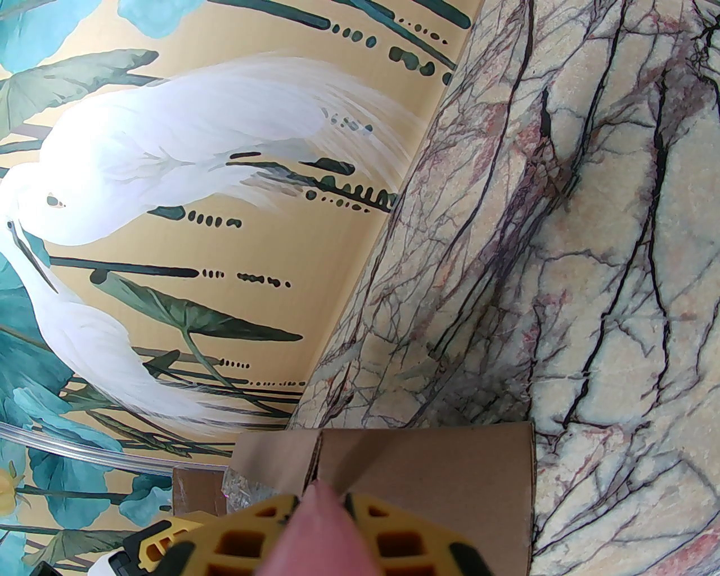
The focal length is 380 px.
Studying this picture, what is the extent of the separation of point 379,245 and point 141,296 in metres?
0.364

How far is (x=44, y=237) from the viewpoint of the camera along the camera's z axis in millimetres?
436

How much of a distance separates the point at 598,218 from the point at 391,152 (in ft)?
1.032

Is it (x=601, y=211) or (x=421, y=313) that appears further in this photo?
(x=421, y=313)

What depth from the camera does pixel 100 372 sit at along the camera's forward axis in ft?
2.018

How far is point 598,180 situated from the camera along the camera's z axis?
0.646 feet

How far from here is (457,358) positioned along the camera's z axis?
1.057 feet

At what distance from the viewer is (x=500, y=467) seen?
0.202 m

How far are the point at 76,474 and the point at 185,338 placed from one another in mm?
580

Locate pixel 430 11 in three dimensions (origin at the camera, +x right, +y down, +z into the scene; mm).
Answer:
(131, -344, 348)

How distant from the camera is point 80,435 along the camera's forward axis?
0.735 meters

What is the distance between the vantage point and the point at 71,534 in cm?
58.3

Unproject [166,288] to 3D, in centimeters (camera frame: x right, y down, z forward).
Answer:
(-23.6, -0.4, 53.5)

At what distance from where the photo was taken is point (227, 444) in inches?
32.43

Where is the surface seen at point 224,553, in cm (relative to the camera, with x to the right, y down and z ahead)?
(-2.1, 5.6, 6.3)

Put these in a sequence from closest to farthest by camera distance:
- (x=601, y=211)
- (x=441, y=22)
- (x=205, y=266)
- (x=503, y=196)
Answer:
(x=601, y=211) → (x=503, y=196) → (x=441, y=22) → (x=205, y=266)

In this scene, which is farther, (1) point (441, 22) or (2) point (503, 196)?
(1) point (441, 22)

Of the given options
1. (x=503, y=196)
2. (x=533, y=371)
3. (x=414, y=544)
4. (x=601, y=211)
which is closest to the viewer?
(x=414, y=544)

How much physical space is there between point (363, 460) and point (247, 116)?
38.9cm

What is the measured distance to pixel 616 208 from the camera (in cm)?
18.3

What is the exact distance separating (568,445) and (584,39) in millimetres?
313

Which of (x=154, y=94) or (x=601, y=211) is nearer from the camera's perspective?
(x=601, y=211)

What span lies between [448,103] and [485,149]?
10.5 centimetres
